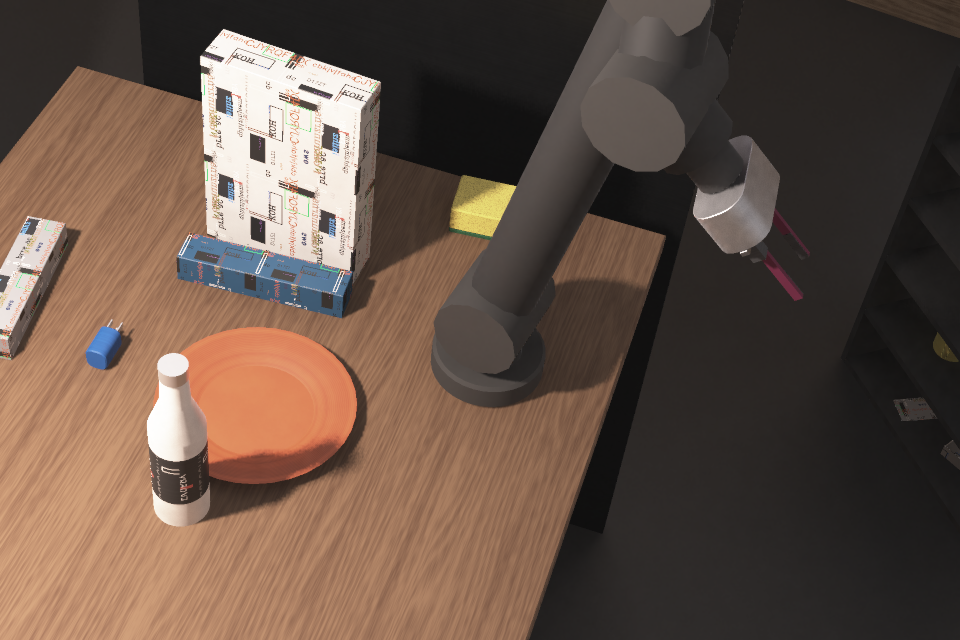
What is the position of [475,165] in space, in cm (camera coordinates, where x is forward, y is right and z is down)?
(241.7, -0.7, -22.8)

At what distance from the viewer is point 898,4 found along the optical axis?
4.071 m

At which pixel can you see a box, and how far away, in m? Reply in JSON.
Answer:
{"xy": [27, 277], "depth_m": 1.911}

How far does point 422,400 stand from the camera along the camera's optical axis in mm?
1892

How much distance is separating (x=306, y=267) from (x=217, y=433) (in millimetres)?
248

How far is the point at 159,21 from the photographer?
7.901 ft

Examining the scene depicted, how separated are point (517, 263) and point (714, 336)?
162.5cm

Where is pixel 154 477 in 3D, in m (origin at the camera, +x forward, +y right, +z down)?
(1.697, -0.338, 0.163)

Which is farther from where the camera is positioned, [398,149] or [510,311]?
[398,149]

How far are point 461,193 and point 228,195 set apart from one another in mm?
298

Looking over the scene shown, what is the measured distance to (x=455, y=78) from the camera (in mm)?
2312

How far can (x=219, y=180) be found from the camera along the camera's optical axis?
195.7 cm

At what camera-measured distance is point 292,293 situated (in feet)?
6.405

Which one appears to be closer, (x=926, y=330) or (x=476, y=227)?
(x=476, y=227)

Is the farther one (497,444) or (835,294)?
(835,294)

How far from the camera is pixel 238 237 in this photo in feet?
6.614

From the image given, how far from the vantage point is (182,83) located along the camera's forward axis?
248.2 cm

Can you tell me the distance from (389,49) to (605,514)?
1005 millimetres
